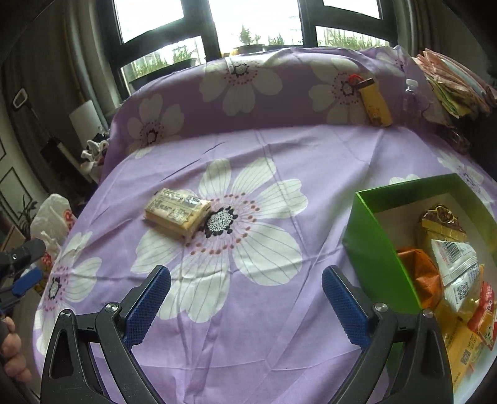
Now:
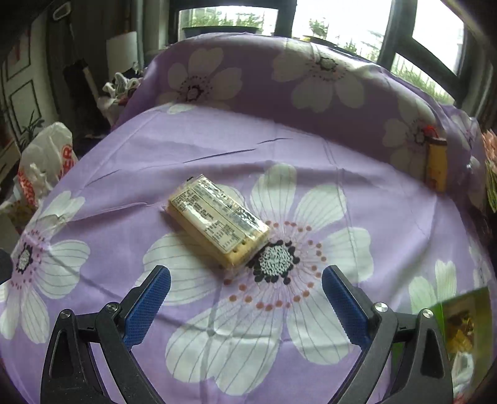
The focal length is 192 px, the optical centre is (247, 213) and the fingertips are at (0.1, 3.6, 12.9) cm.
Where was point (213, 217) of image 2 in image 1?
[171, 208]
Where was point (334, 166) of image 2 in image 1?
[260, 145]
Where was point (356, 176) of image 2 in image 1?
[283, 144]
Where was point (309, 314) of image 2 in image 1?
[250, 248]
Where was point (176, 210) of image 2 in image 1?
[149, 213]
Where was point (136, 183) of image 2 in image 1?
[123, 209]
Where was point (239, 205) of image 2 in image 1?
[188, 195]
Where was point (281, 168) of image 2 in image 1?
[217, 162]
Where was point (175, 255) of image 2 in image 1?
[155, 241]
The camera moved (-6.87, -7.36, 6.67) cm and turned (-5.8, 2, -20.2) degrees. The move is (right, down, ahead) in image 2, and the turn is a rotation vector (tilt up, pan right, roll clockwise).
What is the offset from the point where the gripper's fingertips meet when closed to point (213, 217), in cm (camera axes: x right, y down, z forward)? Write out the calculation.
In image 1: (171, 208)
Lens distortion: small
Corrected for the turn = (171, 208) rotated by (5.8, -2, 20.2) degrees = (172, 161)
Shift in y = 161 - 217 = -56 px
Pixels from centre = 161 - 213 = -52 px
Depth = (focal length * move down - pixels from centre * move ahead) / shift = (192 * (-7.36) - (-52) * 6.67) / (-56) = (-1413.12 - (-346.84)) / (-56) = -1066.28 / (-56) = 19.0 cm
Right of the camera = (x - centre x) * depth / focal length = (213 - 247) * 19.0 / 192 = -3.4 cm
Down from the camera = (y - centre y) * depth / focal length = (217 - 213) * 19.0 / 192 = 0.4 cm
From the fingertips = (right, down, depth) - fingertips = (-3.4, 0.4, 19.0) - (0.1, 3.6, 12.9) = (-3.5, -3.2, 6.1) cm
Would the fingertips close on that exact spot? no
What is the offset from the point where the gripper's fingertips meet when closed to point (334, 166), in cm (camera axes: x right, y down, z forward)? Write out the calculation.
In image 1: (260, 145)
Lens distortion: too large to triangulate
Estimated depth ≈ 26.2 cm
Right of the camera ≈ 13.1 cm
Down from the camera ≈ -7.0 cm
From the fingertips = (right, down, depth) - fingertips = (13.1, -7.0, 26.2) - (0.1, 3.6, 12.9) = (13.0, -10.6, 13.3) cm
Would the fingertips close on that exact spot? no
